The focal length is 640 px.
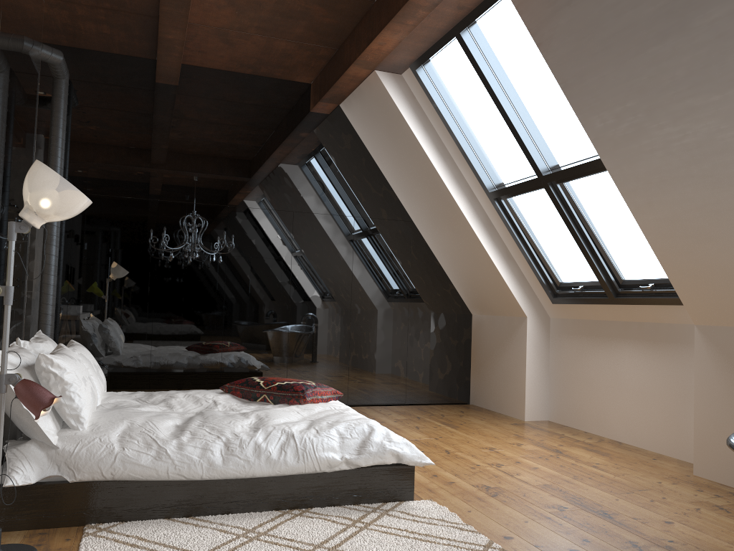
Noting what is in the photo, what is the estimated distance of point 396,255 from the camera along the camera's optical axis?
6.92 m

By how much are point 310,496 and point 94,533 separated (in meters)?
1.02

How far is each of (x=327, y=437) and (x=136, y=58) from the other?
14.8 ft

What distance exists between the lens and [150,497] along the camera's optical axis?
3.00 m

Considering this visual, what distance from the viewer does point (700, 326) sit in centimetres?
425

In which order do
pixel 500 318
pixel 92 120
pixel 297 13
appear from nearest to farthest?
pixel 297 13, pixel 92 120, pixel 500 318

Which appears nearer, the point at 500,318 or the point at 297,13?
the point at 297,13

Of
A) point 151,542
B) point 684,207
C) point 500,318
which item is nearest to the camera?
point 151,542

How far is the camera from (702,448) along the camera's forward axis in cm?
419

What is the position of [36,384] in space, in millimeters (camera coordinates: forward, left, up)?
(2494, 1298, -429)

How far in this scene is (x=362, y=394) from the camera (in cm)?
674

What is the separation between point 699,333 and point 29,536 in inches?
160

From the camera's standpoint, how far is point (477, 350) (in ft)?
23.2

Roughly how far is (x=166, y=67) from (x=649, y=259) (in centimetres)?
441

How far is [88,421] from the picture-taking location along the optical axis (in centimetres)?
307

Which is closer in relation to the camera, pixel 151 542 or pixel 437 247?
pixel 151 542

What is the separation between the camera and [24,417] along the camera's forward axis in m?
2.88

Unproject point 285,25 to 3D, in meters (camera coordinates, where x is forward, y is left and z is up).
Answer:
(5.30, 0.68, 2.08)

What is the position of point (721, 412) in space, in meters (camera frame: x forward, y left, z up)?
(4.07, -2.27, -0.87)

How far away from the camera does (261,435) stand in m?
3.27

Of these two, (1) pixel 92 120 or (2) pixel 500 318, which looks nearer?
(1) pixel 92 120

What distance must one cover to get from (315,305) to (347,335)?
47cm

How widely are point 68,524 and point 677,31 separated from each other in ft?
12.2
